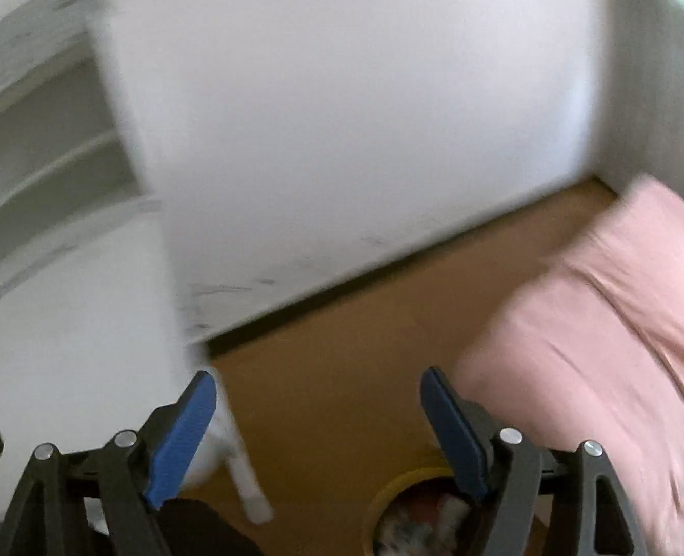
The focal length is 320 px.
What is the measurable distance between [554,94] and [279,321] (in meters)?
1.68

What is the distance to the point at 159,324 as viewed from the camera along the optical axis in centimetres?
23.7

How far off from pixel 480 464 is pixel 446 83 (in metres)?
1.05

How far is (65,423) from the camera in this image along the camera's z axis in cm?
16.2

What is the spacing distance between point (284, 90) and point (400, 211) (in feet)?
1.91

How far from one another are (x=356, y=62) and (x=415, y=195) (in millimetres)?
518

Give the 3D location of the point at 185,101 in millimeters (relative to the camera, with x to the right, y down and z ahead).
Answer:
(-314, -371, 521)

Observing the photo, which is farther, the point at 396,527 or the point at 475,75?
the point at 475,75

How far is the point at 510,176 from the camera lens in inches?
51.24

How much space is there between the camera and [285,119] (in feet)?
2.20

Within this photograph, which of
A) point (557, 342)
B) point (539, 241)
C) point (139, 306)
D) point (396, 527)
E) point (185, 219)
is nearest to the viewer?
point (139, 306)

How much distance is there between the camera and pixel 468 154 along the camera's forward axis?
107.0 cm

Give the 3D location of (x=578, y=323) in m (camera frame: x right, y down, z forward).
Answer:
(0.464, 0.081, 0.483)

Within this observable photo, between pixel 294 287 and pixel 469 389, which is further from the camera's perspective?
pixel 294 287

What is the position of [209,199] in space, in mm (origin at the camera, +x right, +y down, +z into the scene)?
(-314, -191, 694)

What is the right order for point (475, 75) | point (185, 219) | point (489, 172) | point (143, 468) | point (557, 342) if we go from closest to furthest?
point (143, 468)
point (557, 342)
point (185, 219)
point (475, 75)
point (489, 172)

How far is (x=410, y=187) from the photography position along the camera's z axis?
1023mm

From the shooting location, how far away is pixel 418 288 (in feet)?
3.87

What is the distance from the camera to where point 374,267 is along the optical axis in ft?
3.81

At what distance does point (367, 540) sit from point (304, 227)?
0.79 m

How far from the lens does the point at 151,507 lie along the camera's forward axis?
47 millimetres

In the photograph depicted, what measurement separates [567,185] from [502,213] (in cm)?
91.9
